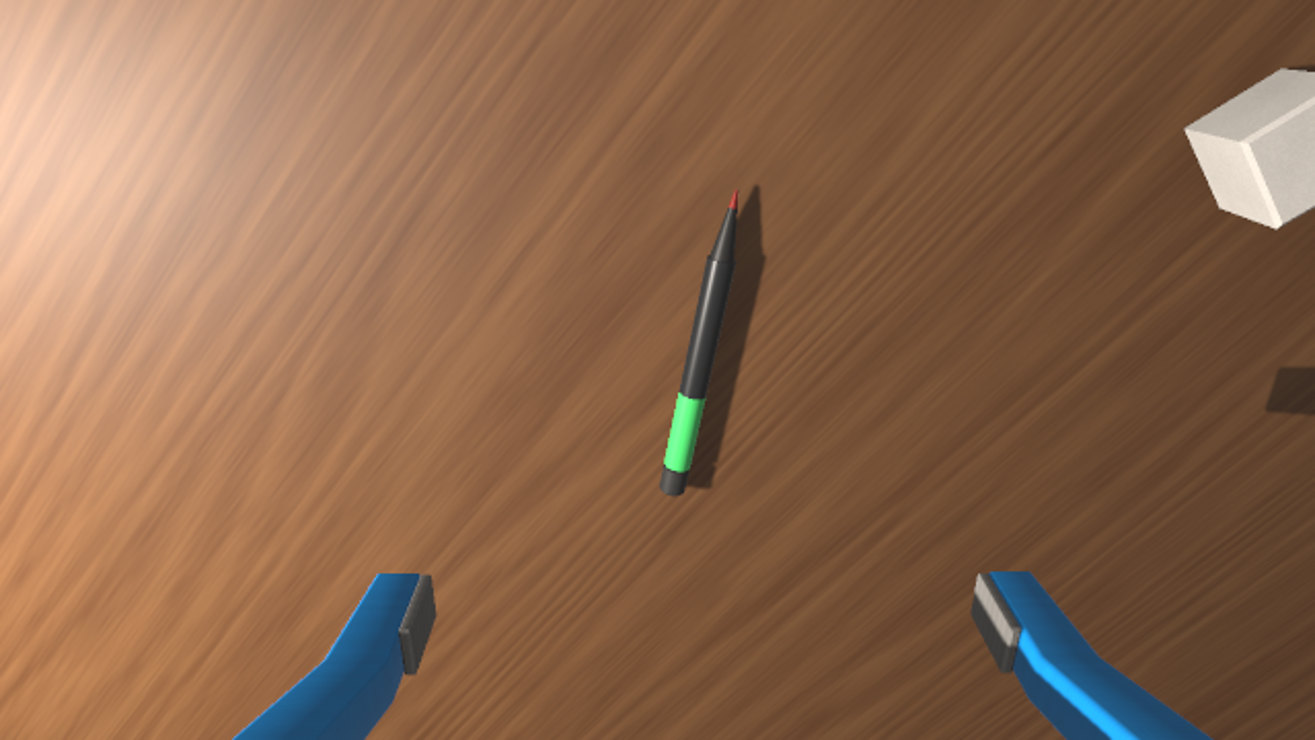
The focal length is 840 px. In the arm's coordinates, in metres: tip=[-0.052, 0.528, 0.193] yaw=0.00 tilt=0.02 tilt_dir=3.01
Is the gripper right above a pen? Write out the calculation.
Pen: at (701, 354)
Spot straight below the gripper: (690, 349)
Gap right in the picture: about 0.003 m
Gap up in the picture: about -0.001 m
Picture right, in the arm's axes = (cos(yaw), sin(yaw)) = (cos(0.00), sin(0.00)) = (1.000, 0.000)
Picture up, in the arm's axes = (-sin(yaw), cos(yaw)) = (0.000, 1.000)
Move = gap right * picture right + gap up * picture up = 0.003 * (1.000, 0.000) + (-0.001) * (0.000, 1.000) = (0.003, -0.001) m
Target = tip + move = (-0.052, 0.528) + (0.003, -0.001) = (-0.049, 0.527) m
Length of the move = sqrt(0.003^2 + (-0.001)^2) = 0.003 m
Lined up (within 0.02 m)? 0.003 < 0.02, so yes
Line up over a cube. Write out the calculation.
Cube: at (1262, 149)
Spot straight below the gripper: (690, 349)
Gap right in the picture: about 0.143 m
Gap up in the picture: about 0.065 m
Picture right, in the arm's axes = (cos(yaw), sin(yaw)) = (cos(0.00), sin(0.00)) = (1.000, 0.000)
Picture up, in the arm's axes = (-sin(yaw), cos(yaw)) = (0.000, 1.000)
Move = gap right * picture right + gap up * picture up = 0.143 * (1.000, 0.000) + 0.065 * (0.000, 1.000) = (0.143, 0.065) m
Target = tip + move = (-0.052, 0.528) + (0.143, 0.065) = (0.091, 0.593) m
Length of the move = sqrt(0.143^2 + 0.065^2) = 0.157 m
Lined up before moving (within 0.02 m)? 0.157 >= 0.02, so no
